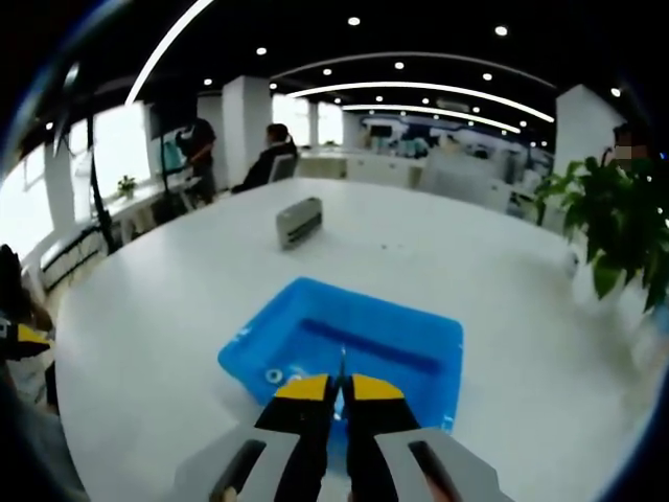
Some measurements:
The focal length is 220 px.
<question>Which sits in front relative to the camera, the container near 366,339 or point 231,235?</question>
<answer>the container near 366,339</answer>
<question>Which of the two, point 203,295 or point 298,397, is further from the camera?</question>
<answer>point 203,295</answer>
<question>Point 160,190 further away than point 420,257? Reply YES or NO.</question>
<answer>YES</answer>
